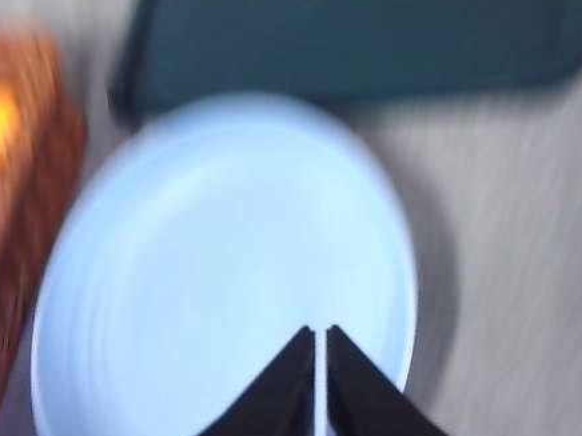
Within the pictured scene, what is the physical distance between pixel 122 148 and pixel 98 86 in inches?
2.15

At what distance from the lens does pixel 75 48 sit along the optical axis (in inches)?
16.06

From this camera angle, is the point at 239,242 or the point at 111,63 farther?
the point at 111,63

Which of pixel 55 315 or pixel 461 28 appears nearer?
pixel 461 28

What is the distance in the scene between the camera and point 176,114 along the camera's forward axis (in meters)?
0.34

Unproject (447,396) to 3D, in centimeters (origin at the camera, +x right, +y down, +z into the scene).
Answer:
(6.0, 6.8, 23.0)

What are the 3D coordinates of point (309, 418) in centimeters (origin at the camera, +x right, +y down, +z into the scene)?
(0.3, 3.1, 9.4)

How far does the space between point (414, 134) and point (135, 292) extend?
0.540 ft

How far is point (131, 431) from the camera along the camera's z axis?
0.29 m

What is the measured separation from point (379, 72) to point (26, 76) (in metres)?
0.20

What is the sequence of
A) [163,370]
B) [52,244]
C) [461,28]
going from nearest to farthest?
[461,28] → [163,370] → [52,244]

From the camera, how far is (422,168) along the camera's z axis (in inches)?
10.36

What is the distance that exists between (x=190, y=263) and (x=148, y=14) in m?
0.17

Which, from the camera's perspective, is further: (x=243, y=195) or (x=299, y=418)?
(x=243, y=195)

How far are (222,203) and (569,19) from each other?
0.593 ft

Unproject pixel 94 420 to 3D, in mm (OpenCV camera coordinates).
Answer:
(-93, 96, 295)

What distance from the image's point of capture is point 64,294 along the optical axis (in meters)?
0.32

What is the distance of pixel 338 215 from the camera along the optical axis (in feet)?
0.91

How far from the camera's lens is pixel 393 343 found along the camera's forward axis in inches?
9.63

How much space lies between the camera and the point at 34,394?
0.30 meters

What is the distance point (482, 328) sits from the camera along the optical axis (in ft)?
0.76

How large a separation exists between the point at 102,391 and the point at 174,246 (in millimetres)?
78

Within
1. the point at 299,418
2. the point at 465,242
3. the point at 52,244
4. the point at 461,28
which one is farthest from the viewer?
the point at 52,244
